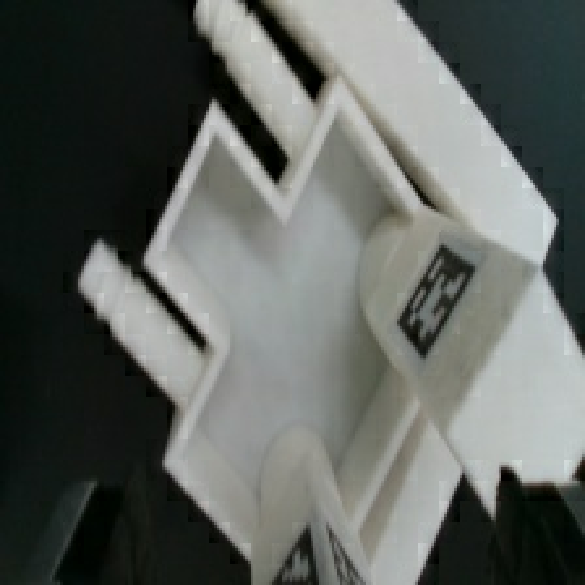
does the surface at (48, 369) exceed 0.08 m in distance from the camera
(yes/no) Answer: Yes.
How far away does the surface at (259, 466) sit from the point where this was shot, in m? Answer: 0.186
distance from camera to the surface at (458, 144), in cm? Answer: 15.1
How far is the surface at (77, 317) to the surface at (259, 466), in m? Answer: 0.084
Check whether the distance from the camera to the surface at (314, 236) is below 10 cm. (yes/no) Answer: No.
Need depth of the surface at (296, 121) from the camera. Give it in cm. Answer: 15.1
